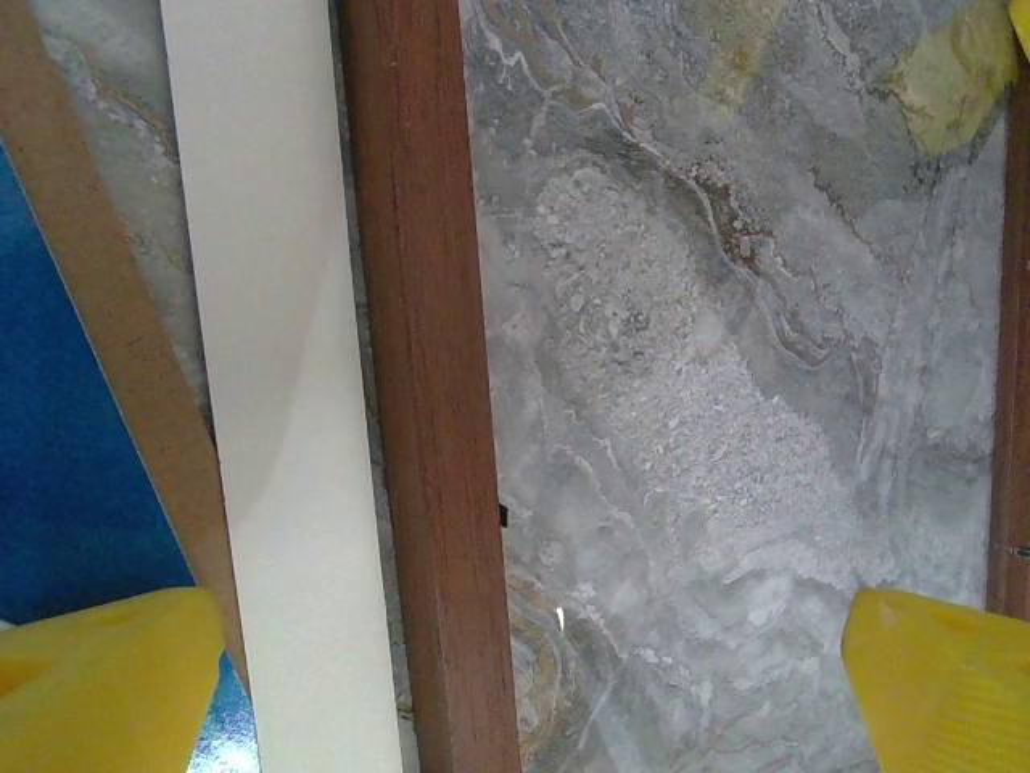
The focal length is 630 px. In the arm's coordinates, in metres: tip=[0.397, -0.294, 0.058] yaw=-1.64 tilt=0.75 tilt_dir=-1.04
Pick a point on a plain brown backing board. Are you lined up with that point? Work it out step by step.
Plain brown backing board: pixel (49, 148)
Where the gripper would land if it went straight down: (431, 569)
Offset right in the picture ~ -0.055 m
Offset up in the picture ~ 0.067 m
Picture right, in the arm's axes = (cos(yaw), sin(yaw)) = (cos(-1.64), sin(-1.64)) = (-0.069, -0.998)
Picture up, in the arm's axes = (-sin(yaw), cos(yaw)) = (0.998, -0.069)
Move = offset right * picture right + offset up * picture up = -0.055 * (-0.069, -0.998) + 0.067 * (0.998, -0.069) = (0.071, 0.050) m
Goal = tip + move = (0.397, -0.294) + (0.071, 0.050) = (0.468, -0.244) m
Length of the move = sqrt(0.071**2 + 0.050**2) = 0.087 m
Lined up (within 0.02 m)? 0.087 >= 0.02, so no
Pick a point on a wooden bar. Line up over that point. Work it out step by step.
Wooden bar: pixel (403, 47)
Where the gripper would land if it went straight down: (431, 569)
Offset right in the picture ~ -0.006 m
Offset up in the picture ~ 0.092 m
Picture right, in the arm's axes = (cos(yaw), sin(yaw)) = (cos(-1.64), sin(-1.64)) = (-0.069, -0.998)
Picture up, in the arm's axes = (-sin(yaw), cos(yaw)) = (0.998, -0.069)
Move = offset right * picture right + offset up * picture up = -0.006 * (-0.069, -0.998) + 0.092 * (0.998, -0.069) = (0.092, 0.000) m
Goal = tip + move = (0.397, -0.294) + (0.092, 0.000) = (0.489, -0.294) m
Length of the move = sqrt(0.092**2 + 0.000**2) = 0.092 m
Lined up before the move (within 0.02 m)? 0.092 >= 0.02, so no
